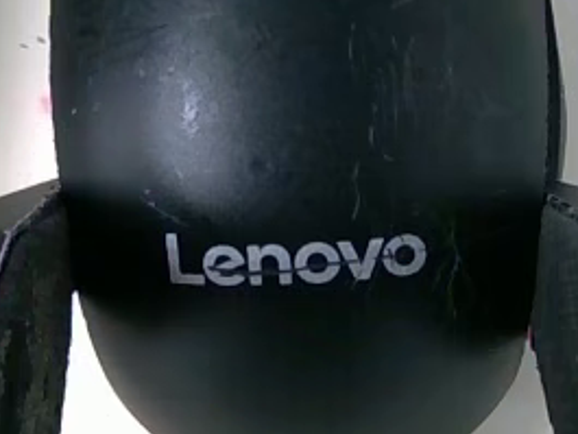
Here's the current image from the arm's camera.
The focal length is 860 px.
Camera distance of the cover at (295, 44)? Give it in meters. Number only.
0.085
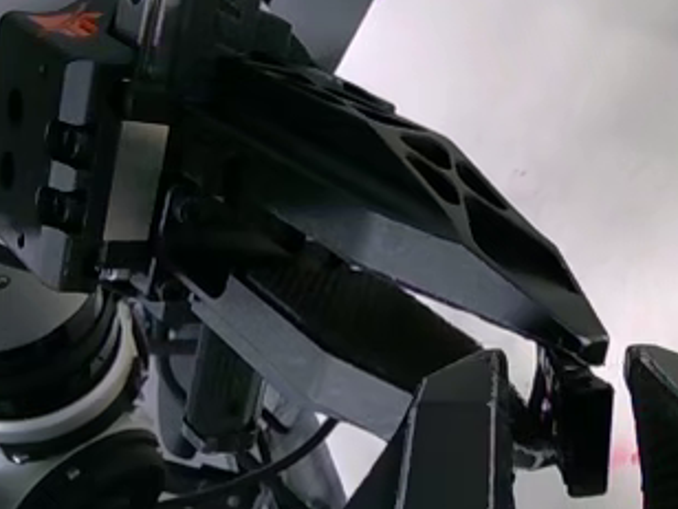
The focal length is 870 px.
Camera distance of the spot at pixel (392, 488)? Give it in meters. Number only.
0.070
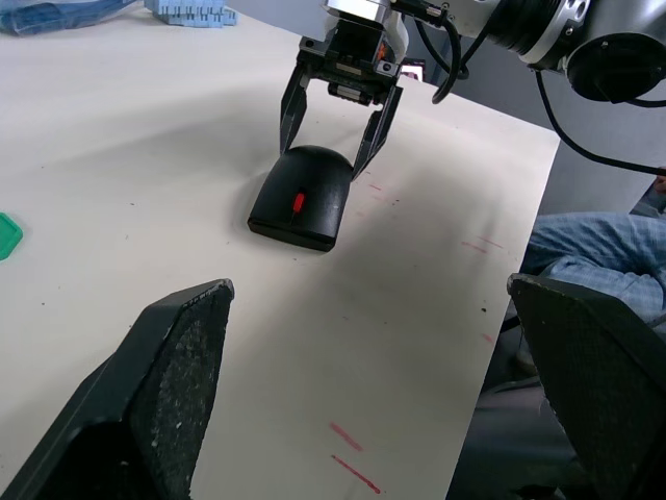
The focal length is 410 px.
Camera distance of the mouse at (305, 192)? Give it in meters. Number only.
0.279
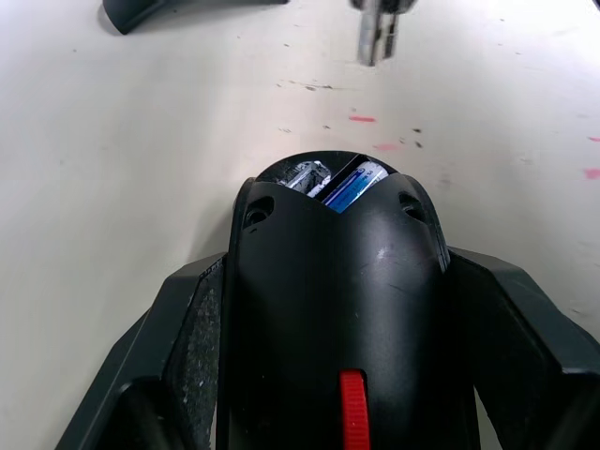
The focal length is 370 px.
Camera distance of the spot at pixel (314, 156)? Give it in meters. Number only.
0.114
